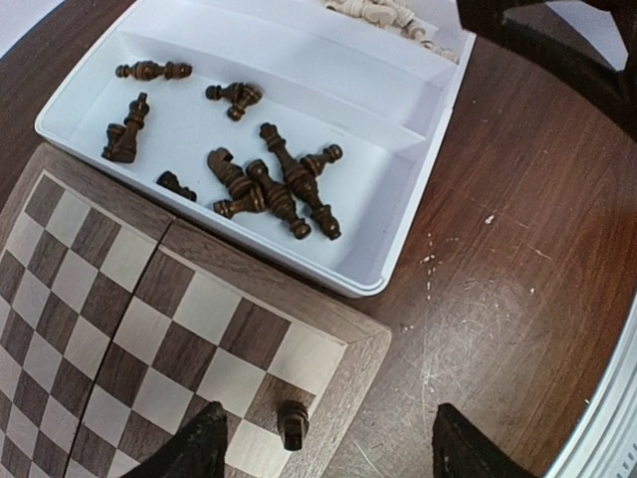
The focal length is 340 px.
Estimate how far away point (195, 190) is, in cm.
20.7
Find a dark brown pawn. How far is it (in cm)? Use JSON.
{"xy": [280, 201], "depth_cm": 19.7}
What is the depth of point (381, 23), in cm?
23.8
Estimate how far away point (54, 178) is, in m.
0.178
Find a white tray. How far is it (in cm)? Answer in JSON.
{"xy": [343, 82], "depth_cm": 23.6}
